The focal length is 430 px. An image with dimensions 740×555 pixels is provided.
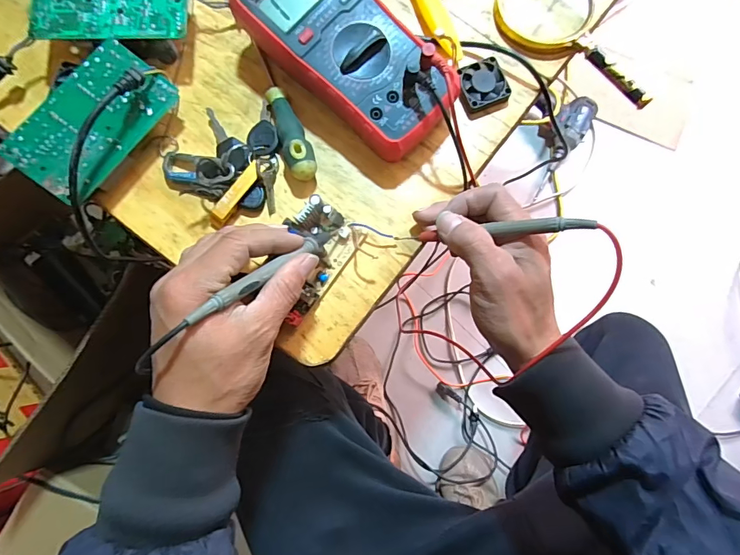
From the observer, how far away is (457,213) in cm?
31.4

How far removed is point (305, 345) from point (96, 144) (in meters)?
0.23

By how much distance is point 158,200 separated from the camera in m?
0.37

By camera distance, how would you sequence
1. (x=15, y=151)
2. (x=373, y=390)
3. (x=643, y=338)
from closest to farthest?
(x=15, y=151), (x=643, y=338), (x=373, y=390)

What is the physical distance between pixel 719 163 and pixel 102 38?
1.14 meters

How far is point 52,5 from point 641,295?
3.575ft

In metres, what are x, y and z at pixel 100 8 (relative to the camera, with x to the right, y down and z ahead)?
(-0.218, -0.218, 0.362)

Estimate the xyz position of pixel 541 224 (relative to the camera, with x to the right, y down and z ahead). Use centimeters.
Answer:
(11.4, -3.5, 27.7)

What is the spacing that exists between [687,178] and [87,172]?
3.616 feet

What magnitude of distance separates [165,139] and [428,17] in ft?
0.83

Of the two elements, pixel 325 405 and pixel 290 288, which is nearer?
pixel 290 288

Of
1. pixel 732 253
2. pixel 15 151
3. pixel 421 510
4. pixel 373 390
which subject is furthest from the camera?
pixel 732 253

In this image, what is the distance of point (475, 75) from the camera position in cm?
36.9

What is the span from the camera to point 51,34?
0.36 meters

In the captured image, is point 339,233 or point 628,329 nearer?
point 339,233

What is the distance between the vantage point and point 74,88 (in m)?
0.35

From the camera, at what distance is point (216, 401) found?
10.29 inches

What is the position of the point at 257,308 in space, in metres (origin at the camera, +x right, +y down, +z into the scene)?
(-0.069, 0.019, 0.270)

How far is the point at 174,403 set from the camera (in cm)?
25.8

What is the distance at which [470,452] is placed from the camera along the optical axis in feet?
2.70

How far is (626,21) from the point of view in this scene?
0.97 m

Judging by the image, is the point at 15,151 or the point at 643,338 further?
the point at 643,338

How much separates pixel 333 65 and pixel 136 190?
0.641 feet
